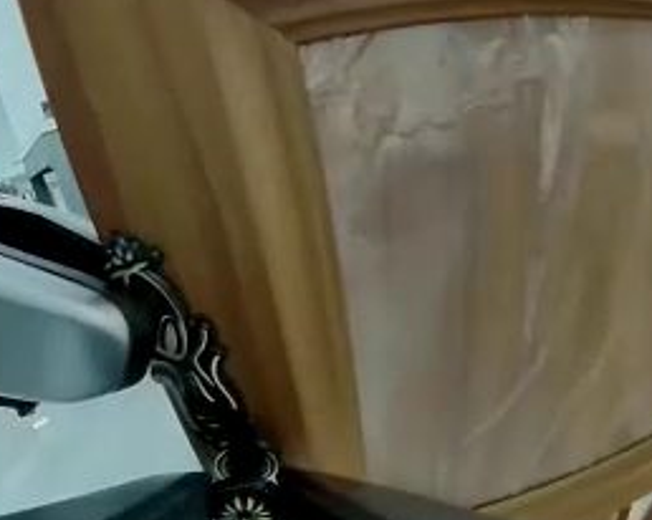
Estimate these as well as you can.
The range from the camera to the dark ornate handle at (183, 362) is nine centimetres.
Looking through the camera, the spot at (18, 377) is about five centimetres away.
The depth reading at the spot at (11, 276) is six centimetres.
